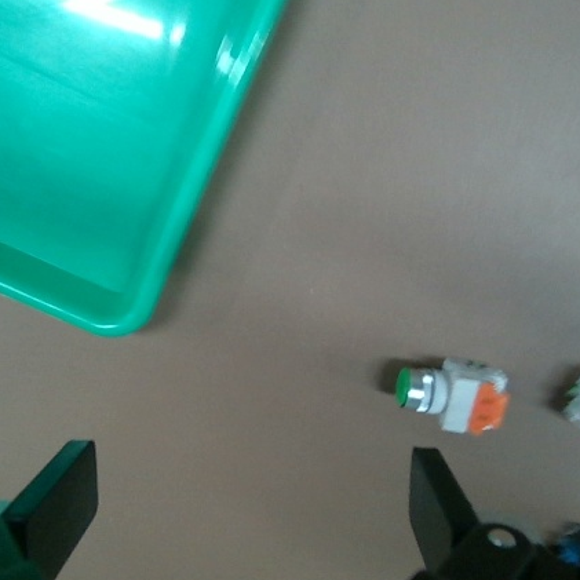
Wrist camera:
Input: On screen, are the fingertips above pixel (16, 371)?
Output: No.
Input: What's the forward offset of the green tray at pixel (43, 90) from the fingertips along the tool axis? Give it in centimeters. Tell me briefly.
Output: The green tray: 15.4 cm.
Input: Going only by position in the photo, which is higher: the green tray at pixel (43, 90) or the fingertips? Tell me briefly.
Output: In the photo, the green tray at pixel (43, 90) appears higher than the fingertips.
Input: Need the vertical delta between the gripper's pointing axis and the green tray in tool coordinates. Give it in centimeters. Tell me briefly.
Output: Nudge it 15.6 cm up.
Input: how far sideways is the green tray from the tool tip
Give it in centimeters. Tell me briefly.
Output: For the green tray: 13.0 cm left.
